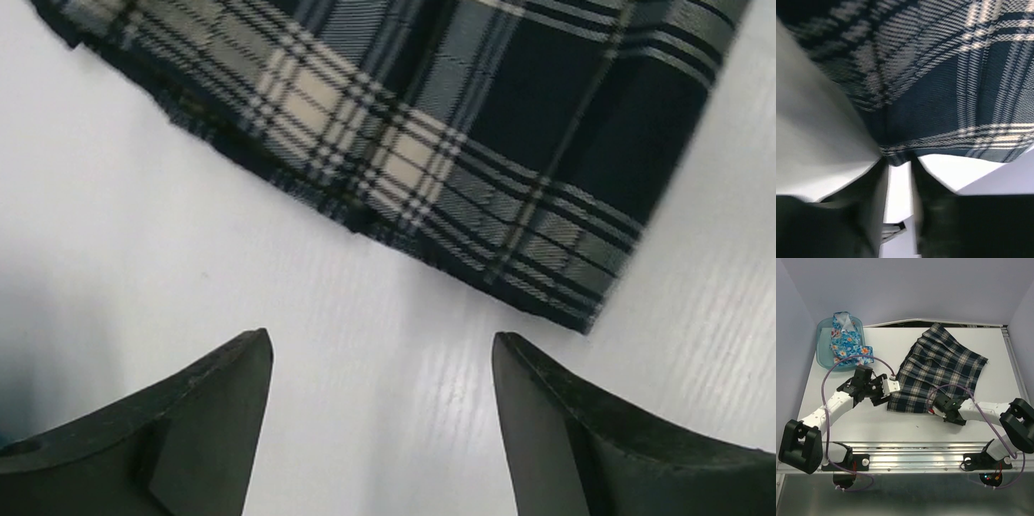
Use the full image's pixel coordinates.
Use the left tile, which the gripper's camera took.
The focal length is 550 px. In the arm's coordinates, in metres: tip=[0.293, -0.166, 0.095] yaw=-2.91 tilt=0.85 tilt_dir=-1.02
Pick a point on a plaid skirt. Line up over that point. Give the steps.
Plaid skirt: at (484, 88)
Going straight down, the gripper lands at: (461, 294)
Error right in the image ≈ 0.013 m
Error up in the image ≈ 0.079 m
Image right, in the arm's axes = (cos(yaw), sin(yaw)) = (cos(-2.91), sin(-2.91)) = (-0.973, -0.230)
Image up, in the arm's axes = (-sin(yaw), cos(yaw)) = (0.230, -0.973)
Move = error right × image right + error up × image up = 0.013 × (-0.973, -0.230) + 0.079 × (0.230, -0.973) = (0.006, -0.080) m
New position = tip + move = (0.293, -0.166) + (0.006, -0.080) = (0.299, -0.246) m
Length of the move = √(0.006² + (-0.080)²) = 0.080 m
Lined up before the move (within 0.02 m)? 0.080 ≥ 0.02, so no
